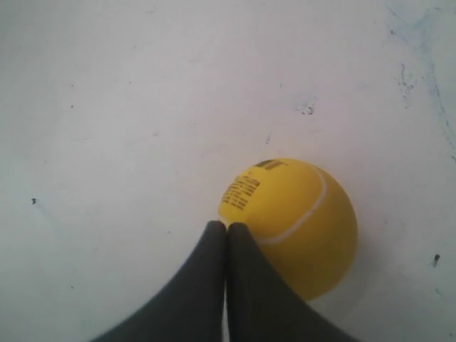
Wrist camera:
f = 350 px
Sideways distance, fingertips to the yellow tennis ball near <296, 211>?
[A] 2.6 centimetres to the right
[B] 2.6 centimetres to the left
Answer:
[A]
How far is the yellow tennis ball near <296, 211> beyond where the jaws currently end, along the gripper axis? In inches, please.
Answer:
0.3 inches
